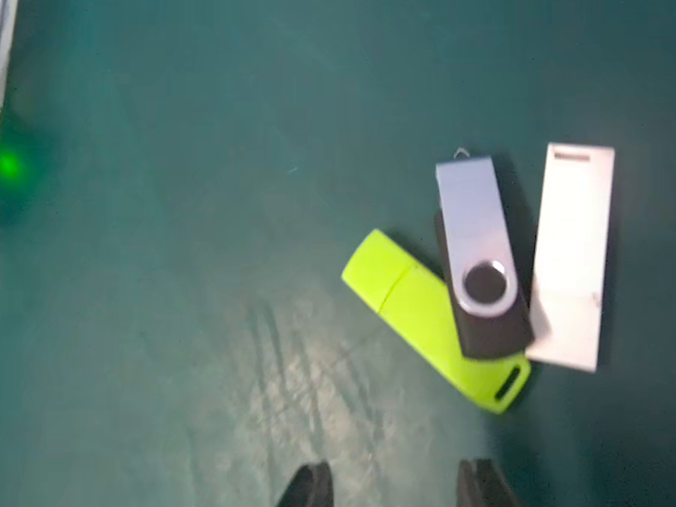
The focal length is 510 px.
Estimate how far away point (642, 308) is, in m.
0.136
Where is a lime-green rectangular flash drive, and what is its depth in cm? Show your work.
Pixel: (391, 280)
Edges: (356, 251), (517, 395)
Span in pixels = sqrt((517 - 356)^2 + (395 - 251)^2) = 216 px
True span ≈ 6.0 cm
Distance = focal length * true span / span in pixels = 510 * 6.0 / 216 = 14.2 cm
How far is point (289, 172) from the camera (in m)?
0.178
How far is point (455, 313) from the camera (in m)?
0.136
